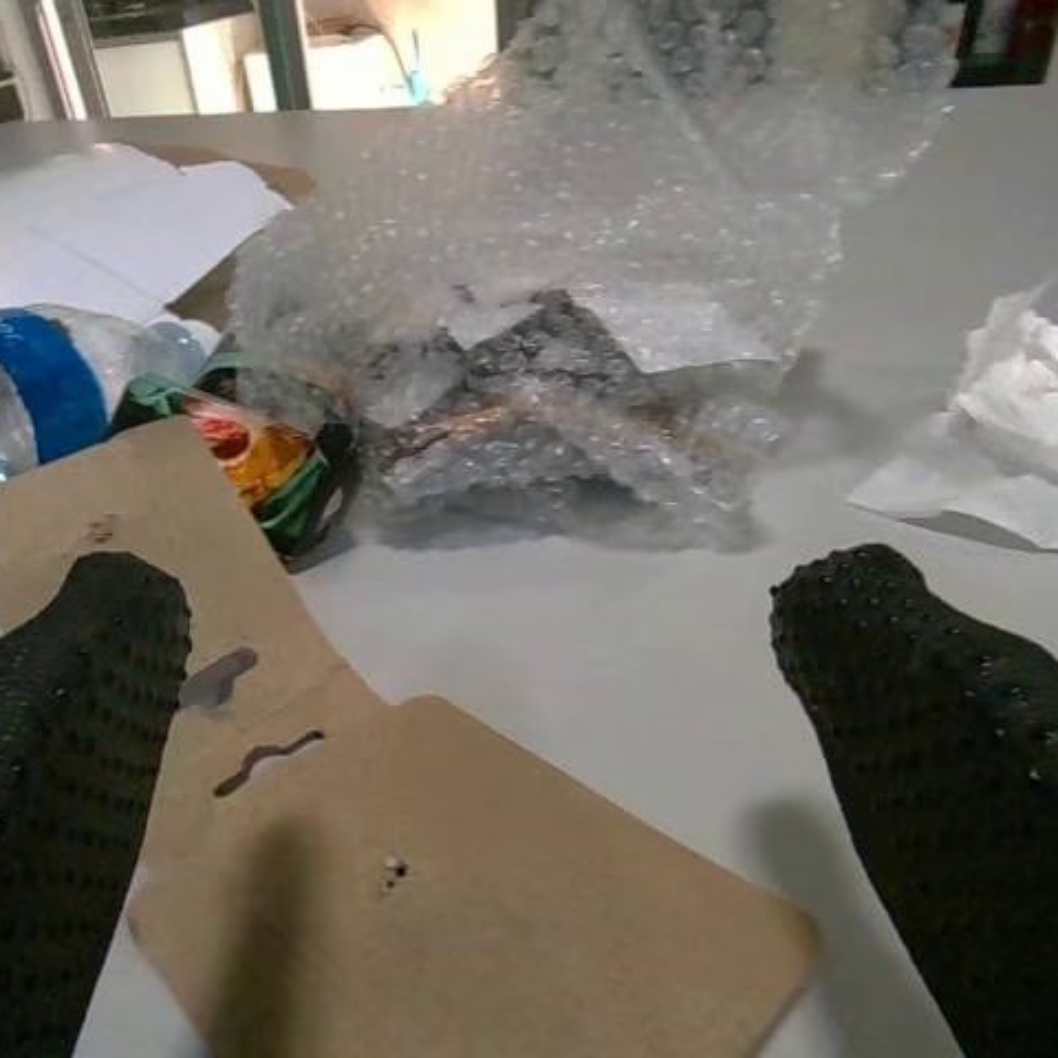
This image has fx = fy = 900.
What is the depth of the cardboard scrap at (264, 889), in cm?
13.9
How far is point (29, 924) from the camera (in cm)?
6.4
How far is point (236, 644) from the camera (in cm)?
16.8
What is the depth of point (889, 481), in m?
0.20
